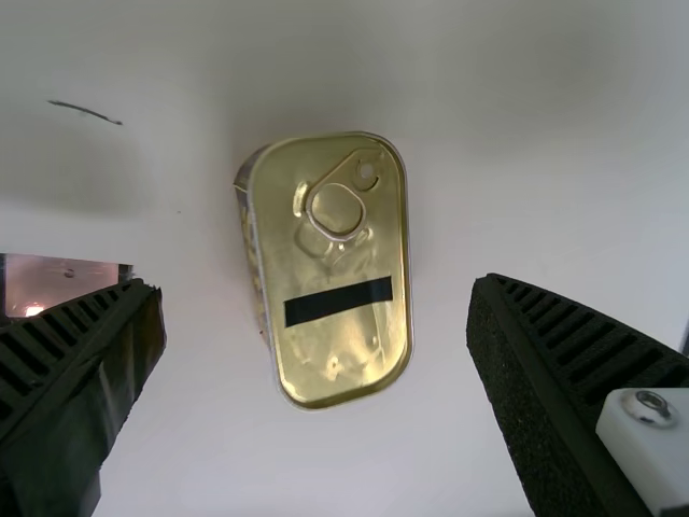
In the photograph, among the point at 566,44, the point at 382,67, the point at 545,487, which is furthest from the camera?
the point at 566,44

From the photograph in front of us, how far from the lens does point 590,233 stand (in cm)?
26.0

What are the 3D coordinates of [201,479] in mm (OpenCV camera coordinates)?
(-70, 112, 205)

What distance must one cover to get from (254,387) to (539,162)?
19.2 centimetres

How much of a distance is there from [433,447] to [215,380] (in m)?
0.144

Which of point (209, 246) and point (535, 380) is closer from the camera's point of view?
point (535, 380)

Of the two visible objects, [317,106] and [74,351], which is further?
[317,106]

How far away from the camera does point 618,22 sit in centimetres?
22.5

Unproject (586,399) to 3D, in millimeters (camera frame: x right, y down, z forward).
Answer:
(42, 26, 72)

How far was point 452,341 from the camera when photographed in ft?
0.785

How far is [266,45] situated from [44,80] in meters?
0.076

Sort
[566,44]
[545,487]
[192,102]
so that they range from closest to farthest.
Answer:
[545,487]
[192,102]
[566,44]

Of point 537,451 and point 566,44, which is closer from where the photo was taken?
point 537,451

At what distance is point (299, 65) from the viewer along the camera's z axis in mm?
165

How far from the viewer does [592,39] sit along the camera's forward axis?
22.2 centimetres

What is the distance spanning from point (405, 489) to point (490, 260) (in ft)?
0.496

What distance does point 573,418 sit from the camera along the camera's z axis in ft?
0.227

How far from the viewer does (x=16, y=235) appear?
0.496ft

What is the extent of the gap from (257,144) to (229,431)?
13.6cm

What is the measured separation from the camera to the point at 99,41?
5.53 inches

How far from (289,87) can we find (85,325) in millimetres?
116

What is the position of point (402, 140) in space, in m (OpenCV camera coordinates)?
(0.026, -0.051, 0.192)

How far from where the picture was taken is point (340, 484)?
0.238 m
